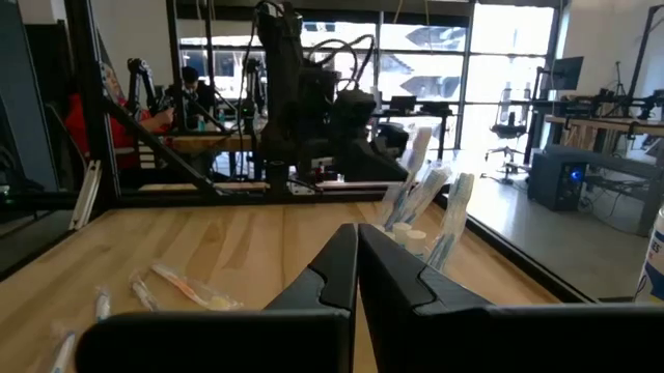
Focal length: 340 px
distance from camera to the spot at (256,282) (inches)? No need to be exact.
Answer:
About 18 in from the camera.
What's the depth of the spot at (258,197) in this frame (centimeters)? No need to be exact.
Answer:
Close to 75 cm.
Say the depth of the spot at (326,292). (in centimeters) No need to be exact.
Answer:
Around 6 cm.
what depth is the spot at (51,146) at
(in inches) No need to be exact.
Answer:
It's about 118 in away.
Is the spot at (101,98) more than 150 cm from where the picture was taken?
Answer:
No
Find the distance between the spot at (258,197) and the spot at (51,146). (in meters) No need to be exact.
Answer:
It comes to 3.27 m.
